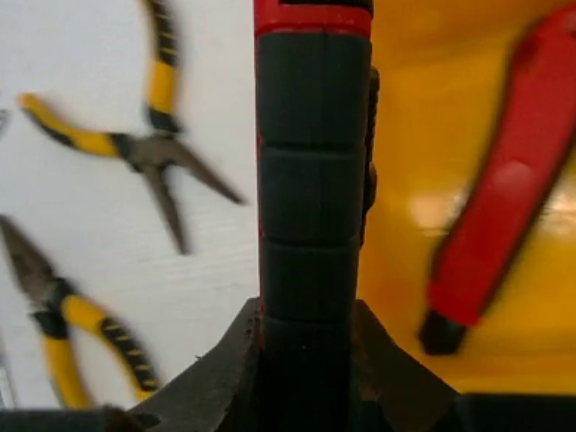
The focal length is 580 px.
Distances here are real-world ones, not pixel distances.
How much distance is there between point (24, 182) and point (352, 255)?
0.324 metres

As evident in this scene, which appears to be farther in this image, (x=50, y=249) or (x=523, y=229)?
(x=50, y=249)

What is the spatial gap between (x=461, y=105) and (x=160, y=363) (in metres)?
0.204

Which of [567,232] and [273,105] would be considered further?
[567,232]

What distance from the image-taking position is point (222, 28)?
322 mm

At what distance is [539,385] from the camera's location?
0.677 feet

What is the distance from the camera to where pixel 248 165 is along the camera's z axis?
306mm

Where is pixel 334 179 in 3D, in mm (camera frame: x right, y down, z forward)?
(7, -6, 92)

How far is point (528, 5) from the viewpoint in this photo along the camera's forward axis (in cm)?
23.4

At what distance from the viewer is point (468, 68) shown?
262mm

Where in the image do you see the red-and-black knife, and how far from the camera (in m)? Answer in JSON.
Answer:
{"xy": [309, 134], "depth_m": 0.090}

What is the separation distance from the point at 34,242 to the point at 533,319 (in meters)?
0.287

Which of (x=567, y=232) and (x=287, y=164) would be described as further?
(x=567, y=232)

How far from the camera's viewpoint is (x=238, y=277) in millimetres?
302

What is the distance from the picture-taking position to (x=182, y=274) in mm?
316

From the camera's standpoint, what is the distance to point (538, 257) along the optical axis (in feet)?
0.796

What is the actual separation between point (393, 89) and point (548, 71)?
71mm

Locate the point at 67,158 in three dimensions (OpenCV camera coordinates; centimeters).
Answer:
(-13.4, -3.5, 35.7)
